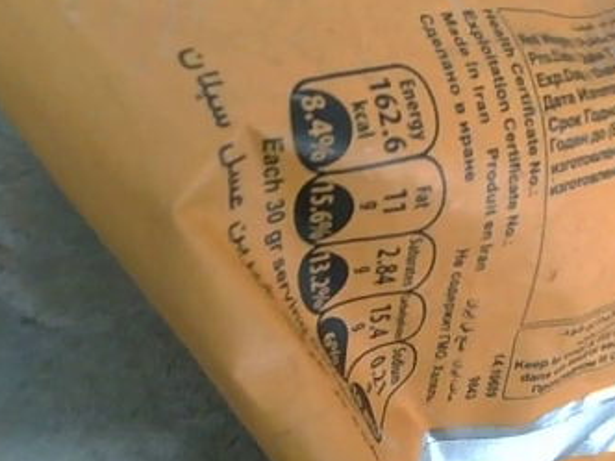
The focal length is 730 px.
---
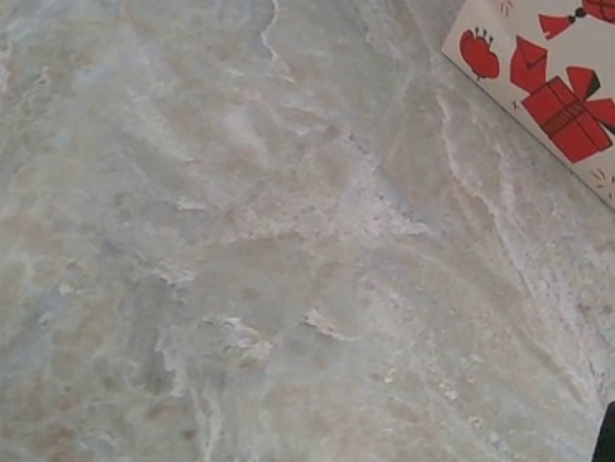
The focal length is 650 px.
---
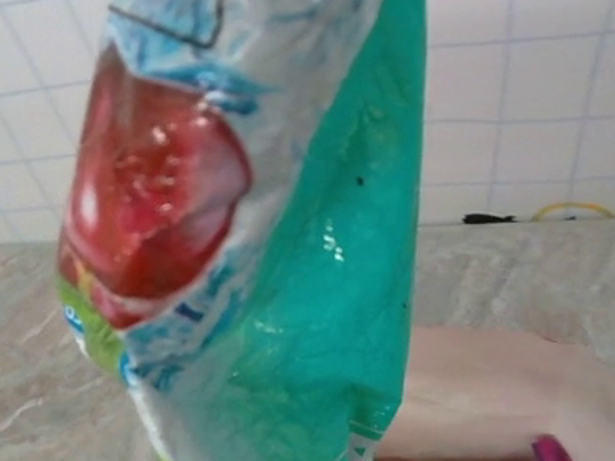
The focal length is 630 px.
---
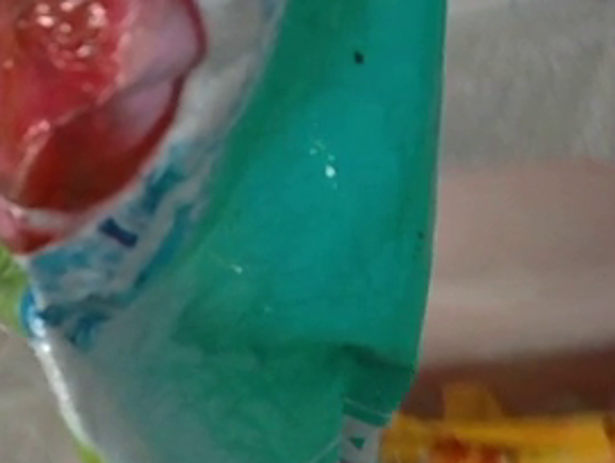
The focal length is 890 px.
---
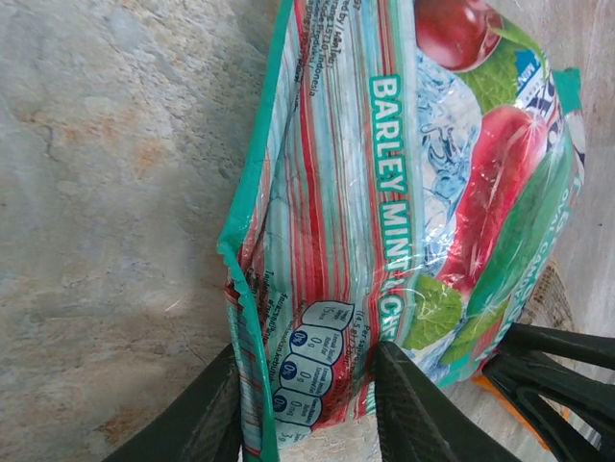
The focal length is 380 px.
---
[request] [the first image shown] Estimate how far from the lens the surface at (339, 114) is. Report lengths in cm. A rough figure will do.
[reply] 6cm
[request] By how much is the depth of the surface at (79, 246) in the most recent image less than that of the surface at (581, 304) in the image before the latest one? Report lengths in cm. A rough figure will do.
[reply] 22cm
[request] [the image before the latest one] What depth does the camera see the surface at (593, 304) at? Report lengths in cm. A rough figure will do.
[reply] 30cm
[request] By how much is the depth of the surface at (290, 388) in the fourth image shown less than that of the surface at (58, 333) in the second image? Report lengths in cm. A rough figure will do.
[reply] 21cm
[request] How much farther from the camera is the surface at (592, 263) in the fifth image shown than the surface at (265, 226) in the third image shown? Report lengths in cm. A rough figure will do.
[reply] 22cm
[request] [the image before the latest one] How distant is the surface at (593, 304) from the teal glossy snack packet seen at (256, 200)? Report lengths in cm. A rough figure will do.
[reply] 24cm
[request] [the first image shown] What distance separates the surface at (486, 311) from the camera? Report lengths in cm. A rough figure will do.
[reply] 7cm
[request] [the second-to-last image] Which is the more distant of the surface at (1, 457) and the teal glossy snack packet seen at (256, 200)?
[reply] the surface at (1, 457)
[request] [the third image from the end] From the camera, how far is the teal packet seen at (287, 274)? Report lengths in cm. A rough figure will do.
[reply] 8cm
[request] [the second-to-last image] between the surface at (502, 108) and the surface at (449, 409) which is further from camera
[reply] the surface at (502, 108)
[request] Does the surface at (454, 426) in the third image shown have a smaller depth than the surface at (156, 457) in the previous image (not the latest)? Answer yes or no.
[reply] no
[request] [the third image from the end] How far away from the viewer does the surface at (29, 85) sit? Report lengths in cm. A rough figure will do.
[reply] 58cm
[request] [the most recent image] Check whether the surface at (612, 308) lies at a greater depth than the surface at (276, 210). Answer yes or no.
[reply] yes
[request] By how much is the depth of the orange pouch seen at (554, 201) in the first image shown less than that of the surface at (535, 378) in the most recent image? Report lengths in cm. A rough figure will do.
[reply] 6cm
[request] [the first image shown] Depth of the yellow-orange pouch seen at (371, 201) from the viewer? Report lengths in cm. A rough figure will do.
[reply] 6cm
